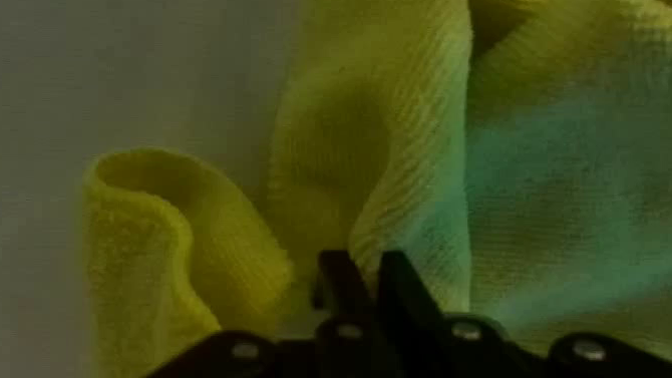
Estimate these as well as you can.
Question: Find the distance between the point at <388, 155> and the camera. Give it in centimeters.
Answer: 16.2 cm

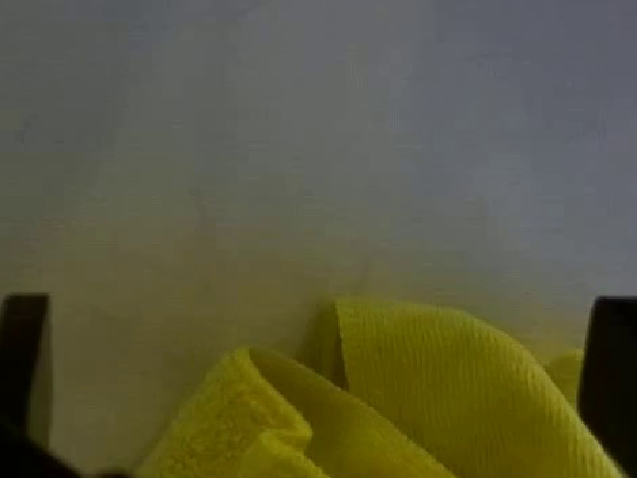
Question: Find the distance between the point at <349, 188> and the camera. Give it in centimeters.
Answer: 30.0 cm

